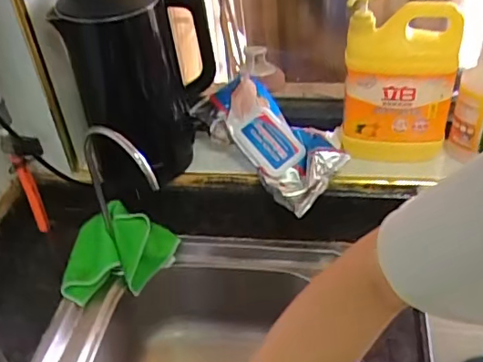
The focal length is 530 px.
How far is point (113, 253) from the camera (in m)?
0.733
